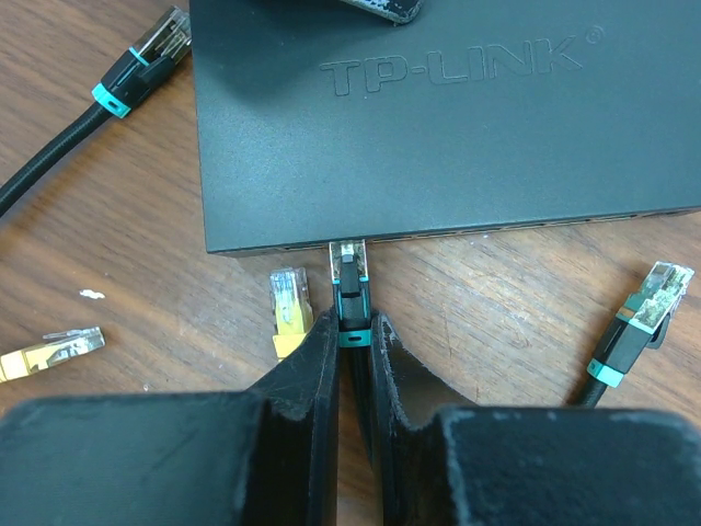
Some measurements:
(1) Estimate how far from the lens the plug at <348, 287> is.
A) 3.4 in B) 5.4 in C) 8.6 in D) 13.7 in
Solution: B) 5.4 in
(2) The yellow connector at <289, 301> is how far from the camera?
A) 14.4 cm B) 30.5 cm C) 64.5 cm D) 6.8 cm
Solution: A) 14.4 cm
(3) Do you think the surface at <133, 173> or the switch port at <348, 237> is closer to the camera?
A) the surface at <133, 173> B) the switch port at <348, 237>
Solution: B) the switch port at <348, 237>
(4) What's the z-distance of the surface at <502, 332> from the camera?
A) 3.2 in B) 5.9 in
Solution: B) 5.9 in
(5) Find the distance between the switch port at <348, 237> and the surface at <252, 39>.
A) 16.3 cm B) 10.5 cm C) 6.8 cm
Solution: C) 6.8 cm
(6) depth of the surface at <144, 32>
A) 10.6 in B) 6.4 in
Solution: B) 6.4 in
